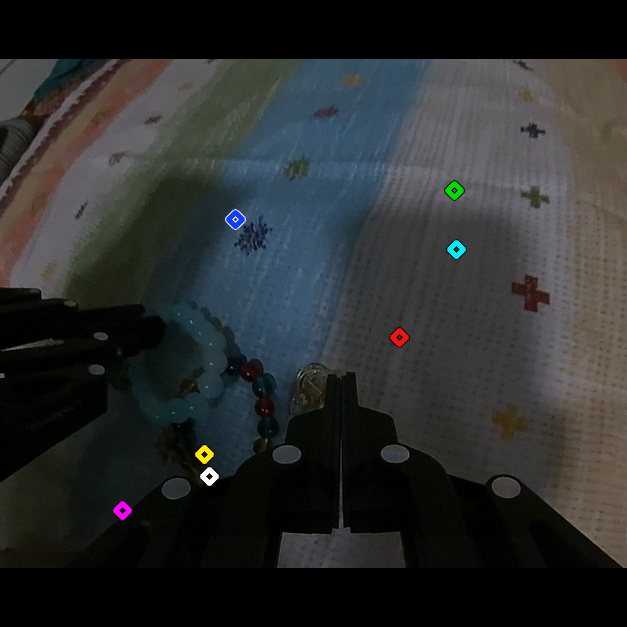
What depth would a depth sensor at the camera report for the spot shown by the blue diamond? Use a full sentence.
The spot shown by the blue diamond is at a depth of 196 mm.
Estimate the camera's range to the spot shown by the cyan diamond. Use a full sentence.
The camera sees the spot shown by the cyan diamond at a depth of 151 mm.
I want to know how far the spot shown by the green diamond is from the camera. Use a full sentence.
The camera is separated from the spot shown by the green diamond by 165 mm.
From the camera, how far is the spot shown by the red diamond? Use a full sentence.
The camera is separated from the spot shown by the red diamond by 144 mm.
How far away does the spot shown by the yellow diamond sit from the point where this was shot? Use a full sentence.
The estimated depth of the spot shown by the yellow diamond from the camera is 147 mm.
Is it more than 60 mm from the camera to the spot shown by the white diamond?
Yes.
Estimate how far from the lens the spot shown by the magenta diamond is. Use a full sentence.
Measured from the camera, the spot shown by the magenta diamond is 141 mm away.
